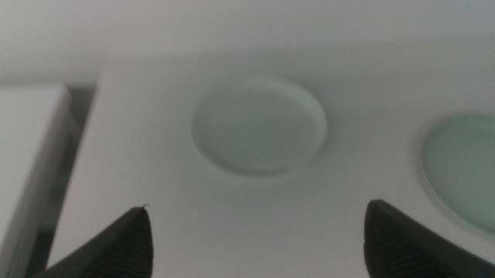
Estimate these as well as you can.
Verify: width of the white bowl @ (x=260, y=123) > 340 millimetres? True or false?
False
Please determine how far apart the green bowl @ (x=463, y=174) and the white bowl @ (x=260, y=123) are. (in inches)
10.2 inches
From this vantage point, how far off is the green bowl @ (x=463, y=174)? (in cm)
Close to 42.4 centimetres.
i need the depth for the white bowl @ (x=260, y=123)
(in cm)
Maybe 48.8 centimetres.
